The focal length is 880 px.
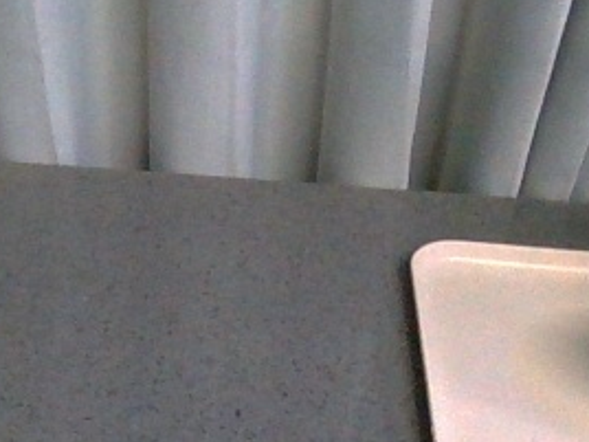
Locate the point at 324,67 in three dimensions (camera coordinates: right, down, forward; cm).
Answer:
(2.0, -11.4, 66.5)

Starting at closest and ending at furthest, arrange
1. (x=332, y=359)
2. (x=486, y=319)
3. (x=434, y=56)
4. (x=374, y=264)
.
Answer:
(x=332, y=359) < (x=486, y=319) < (x=374, y=264) < (x=434, y=56)

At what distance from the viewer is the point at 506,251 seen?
610 millimetres

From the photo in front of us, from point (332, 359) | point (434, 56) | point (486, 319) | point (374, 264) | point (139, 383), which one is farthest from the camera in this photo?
point (434, 56)

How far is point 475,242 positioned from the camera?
61.4cm

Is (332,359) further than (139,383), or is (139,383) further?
(332,359)

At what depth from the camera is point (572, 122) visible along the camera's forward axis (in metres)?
0.656

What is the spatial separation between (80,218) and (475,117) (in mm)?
301

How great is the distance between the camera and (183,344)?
0.502 m

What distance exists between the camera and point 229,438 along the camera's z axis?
0.436m

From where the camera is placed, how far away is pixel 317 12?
64.3 centimetres

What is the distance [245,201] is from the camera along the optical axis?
2.197 feet

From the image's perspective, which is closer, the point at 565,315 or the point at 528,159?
the point at 565,315

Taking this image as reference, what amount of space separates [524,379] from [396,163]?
0.230 m

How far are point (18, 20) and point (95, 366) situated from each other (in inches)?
10.96

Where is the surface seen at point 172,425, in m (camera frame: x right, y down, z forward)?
(-0.062, 0.104, 0.440)

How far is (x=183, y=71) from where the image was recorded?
640mm

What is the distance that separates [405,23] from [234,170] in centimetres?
17.5

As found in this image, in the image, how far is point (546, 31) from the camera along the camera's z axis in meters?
0.614

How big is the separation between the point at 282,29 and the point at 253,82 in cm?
4.4

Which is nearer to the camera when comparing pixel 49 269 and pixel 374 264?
pixel 49 269

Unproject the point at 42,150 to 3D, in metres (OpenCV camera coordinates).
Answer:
(-0.199, -0.056, 0.678)

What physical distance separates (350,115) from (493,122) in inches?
4.04
